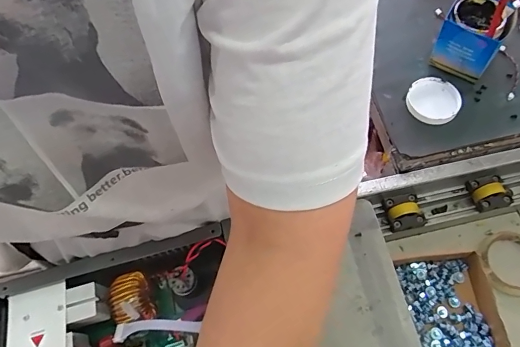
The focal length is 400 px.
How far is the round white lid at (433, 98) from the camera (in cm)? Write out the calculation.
Opposite edges: (405, 101), (462, 101)
Physical size: about 9.7 cm
Apparent size = 462 - 405 = 57 px
Depth = focal length * physical size / apparent size = 400 * 9.7 / 57 = 68.1 cm
